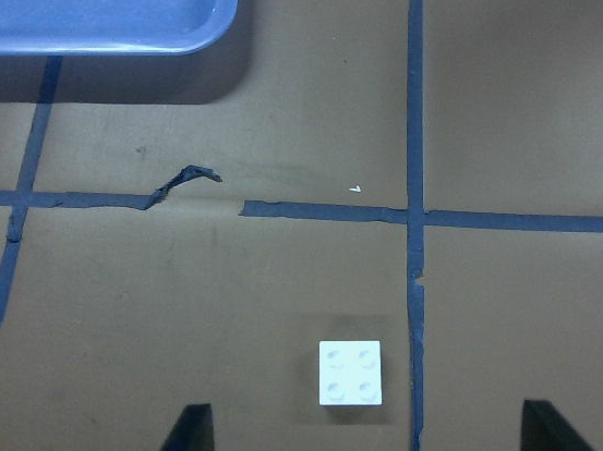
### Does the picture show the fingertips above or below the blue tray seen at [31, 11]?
The fingertips appear below the blue tray seen at [31, 11] in the picture.

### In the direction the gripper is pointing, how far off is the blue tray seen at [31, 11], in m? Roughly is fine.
It's 0.20 m.

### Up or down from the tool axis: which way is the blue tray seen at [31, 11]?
Move up.

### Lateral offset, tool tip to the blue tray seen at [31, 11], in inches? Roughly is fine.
Maybe 8 in to the left.

